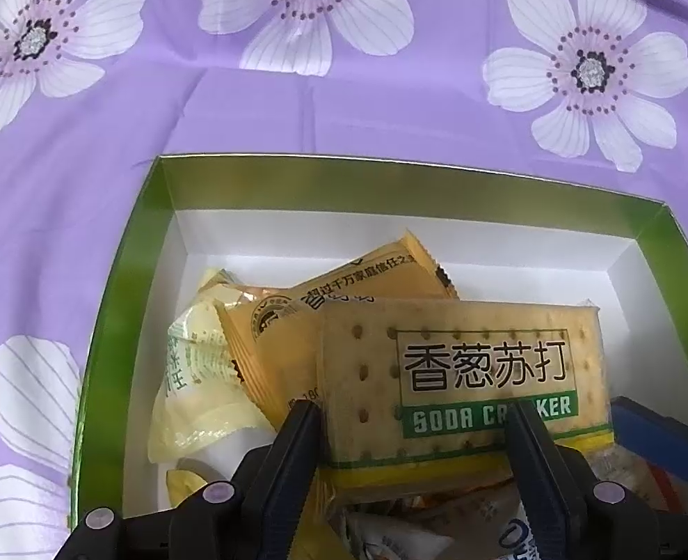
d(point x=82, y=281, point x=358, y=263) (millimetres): 158
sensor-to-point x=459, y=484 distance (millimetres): 107
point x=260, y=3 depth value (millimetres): 323
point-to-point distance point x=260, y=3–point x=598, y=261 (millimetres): 349
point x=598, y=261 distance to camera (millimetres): 237
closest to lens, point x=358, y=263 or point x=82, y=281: point x=358, y=263
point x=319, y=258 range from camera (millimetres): 228
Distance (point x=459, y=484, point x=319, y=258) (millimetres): 146
